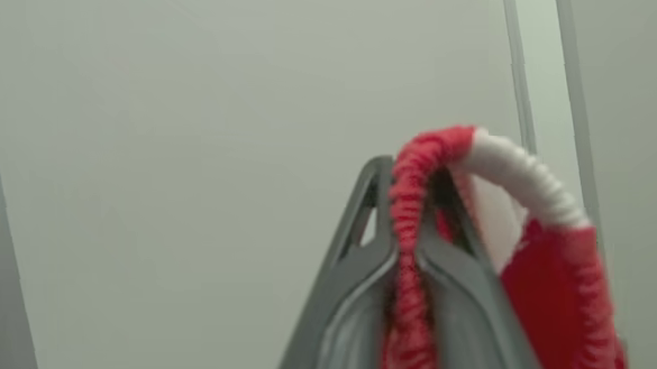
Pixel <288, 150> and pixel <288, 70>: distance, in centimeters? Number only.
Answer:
11.7
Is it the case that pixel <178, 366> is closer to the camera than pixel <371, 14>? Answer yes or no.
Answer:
yes
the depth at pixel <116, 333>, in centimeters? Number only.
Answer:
63.1
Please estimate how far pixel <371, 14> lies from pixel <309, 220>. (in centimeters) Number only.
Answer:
31.1
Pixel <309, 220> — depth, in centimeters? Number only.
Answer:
80.8
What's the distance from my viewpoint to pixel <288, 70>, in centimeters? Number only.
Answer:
69.6
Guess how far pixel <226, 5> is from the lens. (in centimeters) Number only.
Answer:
66.8
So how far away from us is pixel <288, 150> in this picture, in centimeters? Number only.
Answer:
76.0
